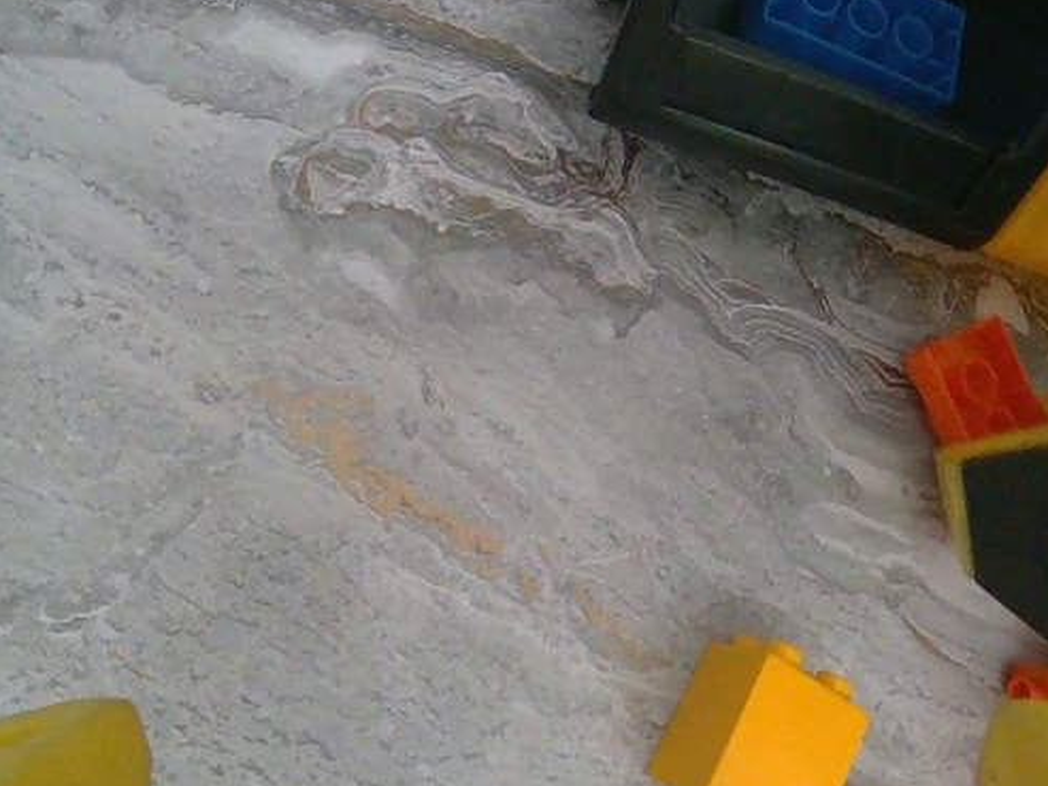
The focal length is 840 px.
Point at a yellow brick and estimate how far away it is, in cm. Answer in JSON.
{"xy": [761, 742], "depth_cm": 19.1}
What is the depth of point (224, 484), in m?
0.196
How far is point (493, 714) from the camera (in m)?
0.205
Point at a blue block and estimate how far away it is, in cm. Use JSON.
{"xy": [823, 7], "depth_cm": 23.8}
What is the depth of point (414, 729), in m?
0.200
